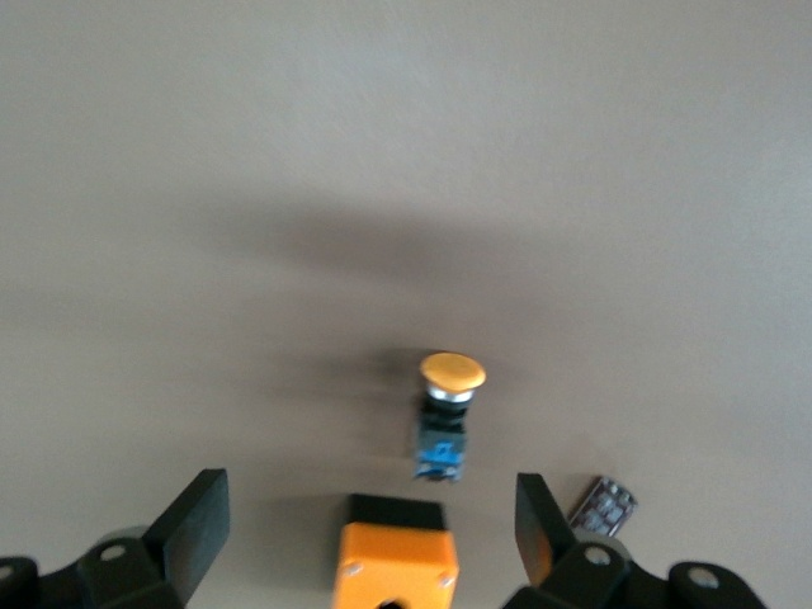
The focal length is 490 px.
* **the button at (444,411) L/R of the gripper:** Right
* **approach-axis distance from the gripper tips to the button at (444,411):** 14.3cm
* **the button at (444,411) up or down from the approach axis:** Down
